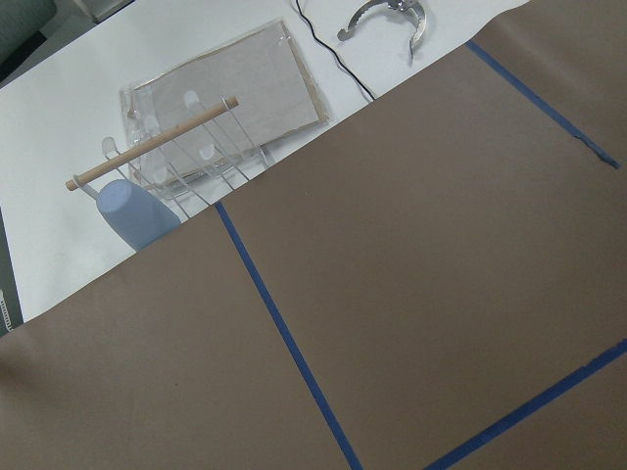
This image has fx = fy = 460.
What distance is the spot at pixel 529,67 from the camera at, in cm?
57.2 centimeters

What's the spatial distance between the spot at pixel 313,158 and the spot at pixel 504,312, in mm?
300 millimeters

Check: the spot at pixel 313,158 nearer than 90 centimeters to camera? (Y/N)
Y

